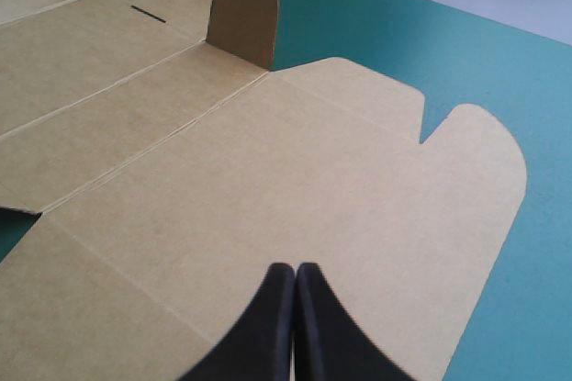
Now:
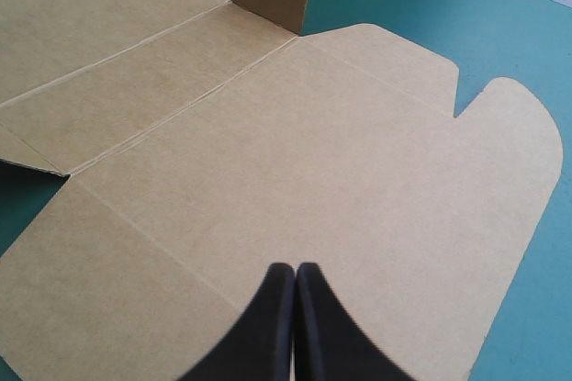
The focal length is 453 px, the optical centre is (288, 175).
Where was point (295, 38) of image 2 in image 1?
[266, 73]
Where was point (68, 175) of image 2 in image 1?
[40, 213]
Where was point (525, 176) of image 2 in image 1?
[489, 197]
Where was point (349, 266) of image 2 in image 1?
hidden
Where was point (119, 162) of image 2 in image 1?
[91, 198]
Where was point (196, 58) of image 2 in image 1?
[169, 96]
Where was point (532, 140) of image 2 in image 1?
[495, 163]
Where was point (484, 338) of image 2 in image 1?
[449, 356]
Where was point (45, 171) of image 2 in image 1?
[17, 210]
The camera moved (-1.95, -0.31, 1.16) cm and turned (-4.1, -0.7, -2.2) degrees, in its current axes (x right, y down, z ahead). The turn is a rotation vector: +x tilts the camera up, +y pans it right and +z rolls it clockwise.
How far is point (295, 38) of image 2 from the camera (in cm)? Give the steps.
In image 1: (266, 73)
Lens distortion: small
With the camera's turn undone = (266, 73) rotated by (4.1, 0.7, 2.2) degrees = (276, 38)
Disparity in x = 276 - 295 = -19 px
Pixels from centre = 276 - 288 = -12 px
Depth = (focal length · move right - pixels from centre · move ahead) / disparity = (453 · (-1.95) - (-12) · 1.16) / (-19) = (-883.35 - (-13.92)) / (-19) = -869.43 / (-19) = 45.8 cm
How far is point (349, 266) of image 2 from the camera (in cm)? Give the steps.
In image 1: hidden, so can't triangulate
Depth ≈ 29.9 cm
